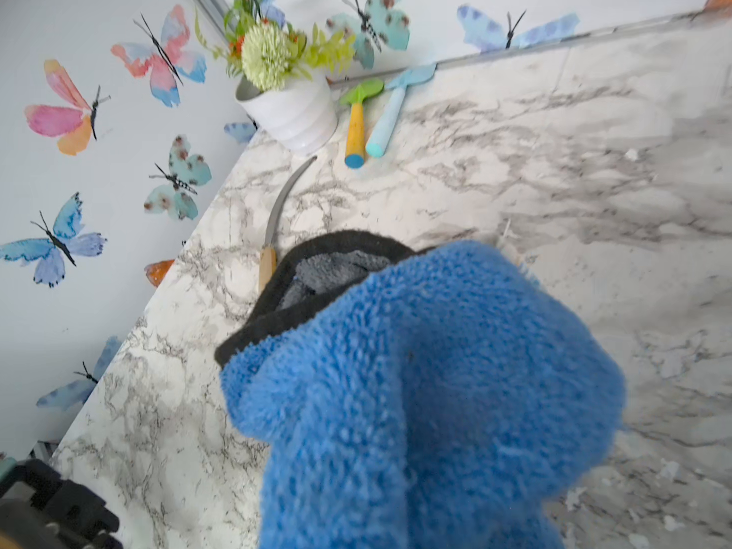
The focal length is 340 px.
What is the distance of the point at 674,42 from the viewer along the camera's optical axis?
335 mm

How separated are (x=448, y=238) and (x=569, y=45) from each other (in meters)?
0.254

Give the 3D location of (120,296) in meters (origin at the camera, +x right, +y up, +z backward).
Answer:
(-0.437, -0.037, -0.560)

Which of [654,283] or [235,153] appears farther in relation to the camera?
[235,153]

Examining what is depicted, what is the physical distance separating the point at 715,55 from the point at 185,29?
701mm

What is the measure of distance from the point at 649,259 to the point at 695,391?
8.7 centimetres

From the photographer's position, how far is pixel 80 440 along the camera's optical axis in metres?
0.455

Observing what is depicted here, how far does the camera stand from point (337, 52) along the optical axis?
1.291ft

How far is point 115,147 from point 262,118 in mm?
277

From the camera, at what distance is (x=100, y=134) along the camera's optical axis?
0.499 metres

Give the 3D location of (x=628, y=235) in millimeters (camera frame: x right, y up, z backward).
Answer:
(197, 28, -273)

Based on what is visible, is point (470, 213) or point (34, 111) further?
point (34, 111)

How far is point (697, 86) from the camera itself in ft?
1.001

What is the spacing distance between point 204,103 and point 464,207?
54.2cm

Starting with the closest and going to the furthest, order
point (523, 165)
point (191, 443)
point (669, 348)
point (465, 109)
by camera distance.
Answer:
point (669, 348) < point (523, 165) < point (191, 443) < point (465, 109)

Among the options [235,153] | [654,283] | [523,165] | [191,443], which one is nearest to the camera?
[654,283]

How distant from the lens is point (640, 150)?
30.0 centimetres

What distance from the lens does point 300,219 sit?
45.9cm

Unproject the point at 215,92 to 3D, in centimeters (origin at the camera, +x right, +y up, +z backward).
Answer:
(-29.3, 32.9, -62.3)

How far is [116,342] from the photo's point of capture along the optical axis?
56.9 centimetres

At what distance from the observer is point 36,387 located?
489 mm

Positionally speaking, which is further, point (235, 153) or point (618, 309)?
point (235, 153)

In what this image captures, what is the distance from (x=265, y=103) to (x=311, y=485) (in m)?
0.466
